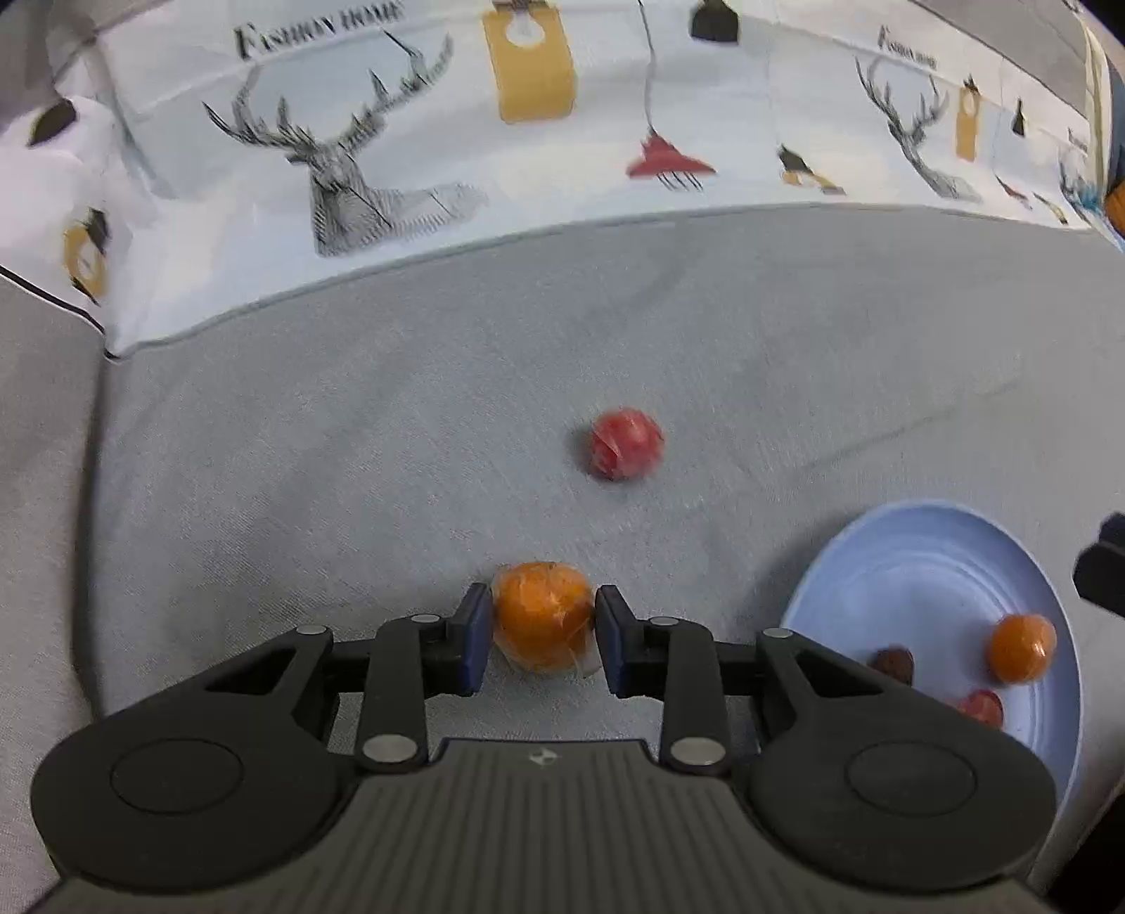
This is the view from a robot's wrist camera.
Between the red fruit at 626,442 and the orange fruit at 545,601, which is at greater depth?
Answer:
red fruit
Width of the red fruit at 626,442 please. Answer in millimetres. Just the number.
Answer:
31
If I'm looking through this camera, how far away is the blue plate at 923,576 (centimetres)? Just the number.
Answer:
20.0
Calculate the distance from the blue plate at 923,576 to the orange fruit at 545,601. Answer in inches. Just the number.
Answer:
7.2
